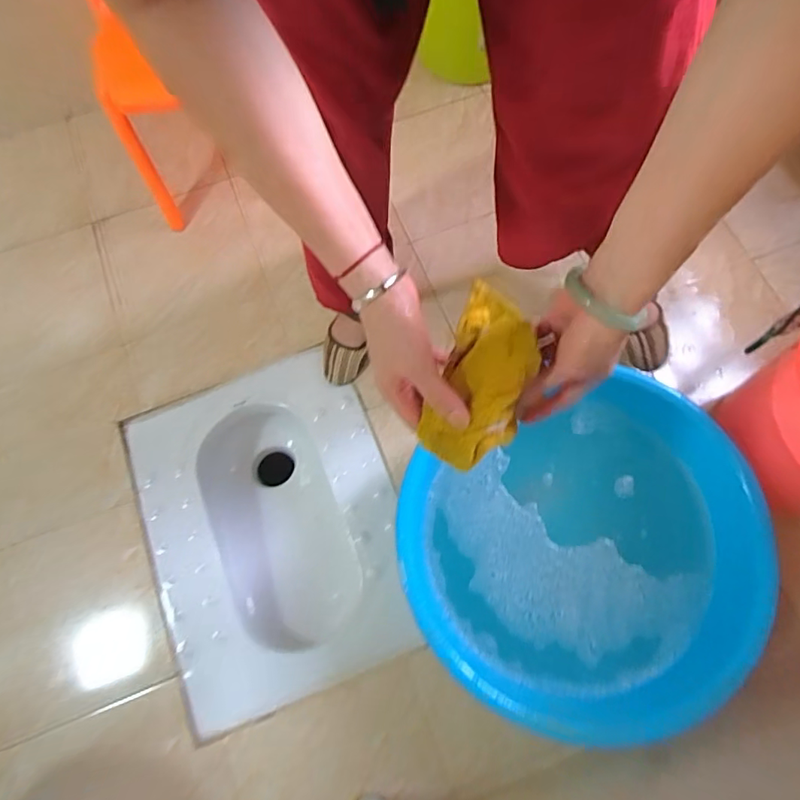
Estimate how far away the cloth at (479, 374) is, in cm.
41.7
